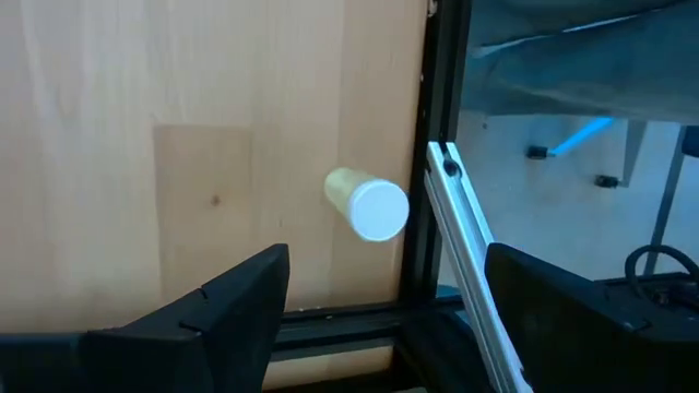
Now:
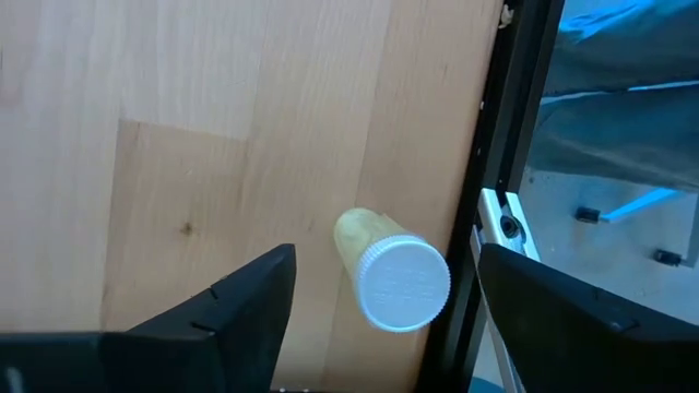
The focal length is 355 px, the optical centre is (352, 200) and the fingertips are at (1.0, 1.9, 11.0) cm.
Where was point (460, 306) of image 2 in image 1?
[423, 227]
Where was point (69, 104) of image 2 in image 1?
[113, 117]
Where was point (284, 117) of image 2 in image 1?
[276, 106]
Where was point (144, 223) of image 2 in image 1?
[183, 201]
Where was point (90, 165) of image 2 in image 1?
[135, 162]
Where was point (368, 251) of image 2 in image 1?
[352, 196]
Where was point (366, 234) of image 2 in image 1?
[348, 185]
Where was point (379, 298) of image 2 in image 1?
[365, 221]
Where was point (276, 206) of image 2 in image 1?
[279, 175]
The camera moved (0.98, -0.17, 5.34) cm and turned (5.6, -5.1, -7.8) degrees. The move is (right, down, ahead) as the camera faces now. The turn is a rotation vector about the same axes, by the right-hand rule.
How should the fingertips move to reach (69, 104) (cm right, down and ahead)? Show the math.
Match in image 1: (113, 117)
Lens distortion: small
With the camera's turn undone = (113, 117) rotated by (-5.6, 5.1, 7.8) degrees = (171, 129)
Disparity in x = 171 - 69 = 102 px
Pixels from centre = 171 - 352 = -181 px
Depth = (focal length * move right - pixels from centre * move ahead) / disparity = (355 * 0.98 - (-181) * 5.34) / 102 = (347.9 - (-966.54)) / 102 = 1314.44 / 102 = 12.9 cm
Right of the camera ≈ -10.5 cm
Down from the camera ≈ -3.5 cm
Offset = (right, down, depth) - fingertips = (-10.5, -3.5, 12.9) - (1.0, 1.9, 11.0) = (-11.5, -5.4, 1.9) cm
Between the fingers? no
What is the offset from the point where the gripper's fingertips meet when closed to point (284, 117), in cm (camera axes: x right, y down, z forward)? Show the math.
Match in image 1: (276, 106)
Lens distortion: small
With the camera's turn undone = (276, 106) rotated by (-5.6, 5.1, 7.8) degrees = (320, 136)
Disparity in x = 320 - 284 = 36 px
Pixels from centre = 320 - 352 = -32 px
Depth = (focal length * move right - pixels from centre * move ahead) / disparity = (355 * 0.98 - (-32) * 5.34) / 36 = (347.9 - (-170.88)) / 36 = 518.78 / 36 = 14.4 cm
Right of the camera = (x - centre x) * depth / focal length = (284 - 352) * 14.4 / 355 = -2.8 cm
Down from the camera = (y - centre y) * depth / focal length = (117 - 200) * 14.4 / 355 = -3.4 cm
Offset = (right, down, depth) - fingertips = (-2.8, -3.4, 14.4) - (1.0, 1.9, 11.0) = (-3.8, -5.3, 3.4) cm
Between the fingers? no
